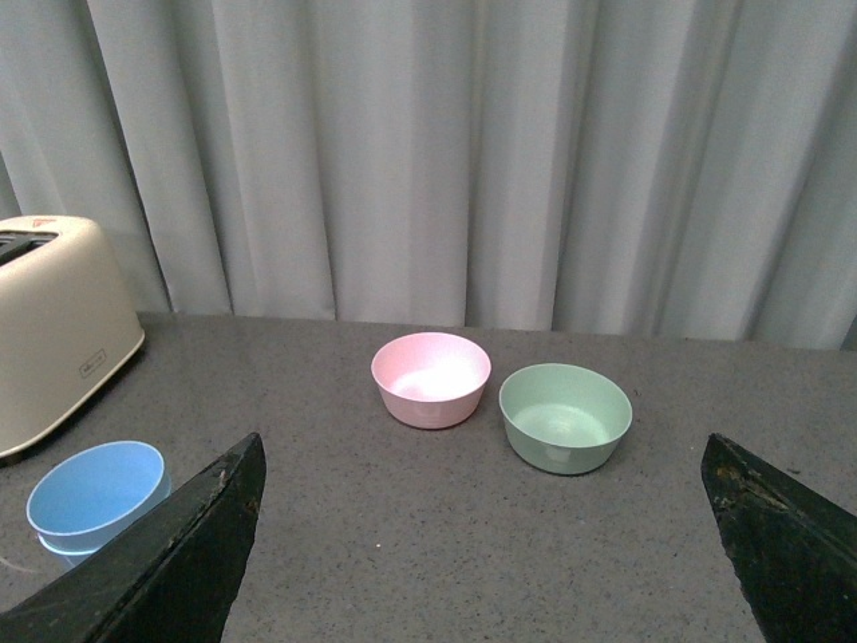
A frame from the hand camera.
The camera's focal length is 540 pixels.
What gripper opening do I need for the pink bowl at (x=430, y=375)? Use cm. A rough figure will do.
To grasp the pink bowl at (x=430, y=375), the gripper must open about 11 cm.
Camera-wise, the outer cup at (x=94, y=494) or the toaster at (x=70, y=324), which is closer?
For the outer cup at (x=94, y=494) versus the toaster at (x=70, y=324), closer to the camera is the outer cup.
Straight-line distance, the outer cup at (x=94, y=494) to the toaster at (x=70, y=324)? Use cm. A rough figure will do.
Measured point to point, the outer cup at (x=94, y=494) and the toaster at (x=70, y=324) are 23 cm apart.
